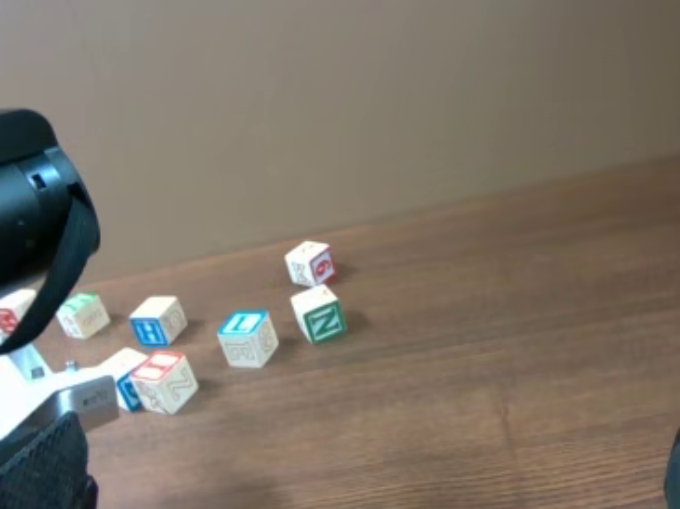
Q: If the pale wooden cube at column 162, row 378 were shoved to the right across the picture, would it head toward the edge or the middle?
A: the middle
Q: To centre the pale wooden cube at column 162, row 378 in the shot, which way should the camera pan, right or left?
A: left
